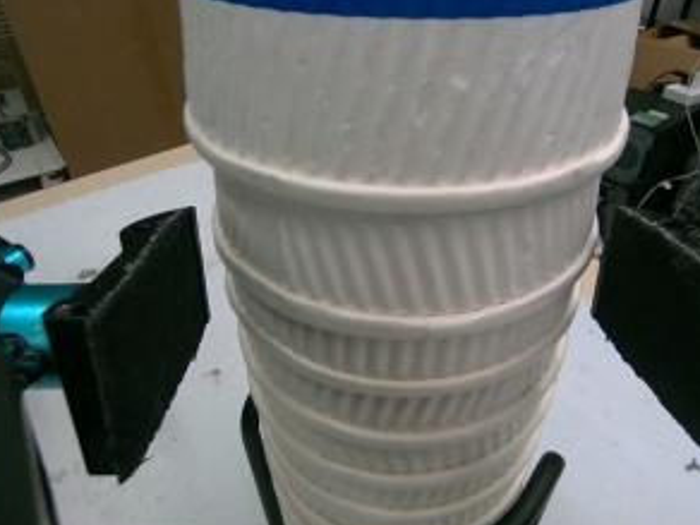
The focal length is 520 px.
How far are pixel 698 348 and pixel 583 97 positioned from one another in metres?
0.04

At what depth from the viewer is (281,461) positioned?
13.0 centimetres

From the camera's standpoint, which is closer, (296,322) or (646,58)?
(296,322)

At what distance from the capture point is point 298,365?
86mm

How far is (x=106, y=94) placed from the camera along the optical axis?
5.559ft

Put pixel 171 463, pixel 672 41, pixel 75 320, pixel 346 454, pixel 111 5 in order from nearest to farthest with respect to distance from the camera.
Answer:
pixel 75 320
pixel 346 454
pixel 171 463
pixel 111 5
pixel 672 41

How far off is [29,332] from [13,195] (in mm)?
1948

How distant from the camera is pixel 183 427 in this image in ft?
1.01

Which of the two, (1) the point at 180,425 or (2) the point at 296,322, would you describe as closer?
(2) the point at 296,322

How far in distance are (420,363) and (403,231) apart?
2.0 cm

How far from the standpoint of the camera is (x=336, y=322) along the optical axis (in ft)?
0.24

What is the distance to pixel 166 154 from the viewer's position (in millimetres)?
625

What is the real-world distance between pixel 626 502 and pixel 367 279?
25.8cm

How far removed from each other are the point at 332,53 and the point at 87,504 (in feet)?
0.95

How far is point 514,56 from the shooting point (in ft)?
0.21

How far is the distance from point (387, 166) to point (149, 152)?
6.401 ft

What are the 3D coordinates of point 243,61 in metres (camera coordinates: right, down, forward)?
(-0.014, -0.027, 0.071)

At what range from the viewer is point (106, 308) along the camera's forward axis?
73 mm

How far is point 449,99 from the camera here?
66mm

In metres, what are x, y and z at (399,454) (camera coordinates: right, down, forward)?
(0.010, 0.039, 0.104)

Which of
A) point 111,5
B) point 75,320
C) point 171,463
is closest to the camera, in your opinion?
point 75,320

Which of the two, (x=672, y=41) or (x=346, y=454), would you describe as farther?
(x=672, y=41)

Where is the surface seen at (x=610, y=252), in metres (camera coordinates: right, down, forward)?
(0.052, -0.002, 0.104)
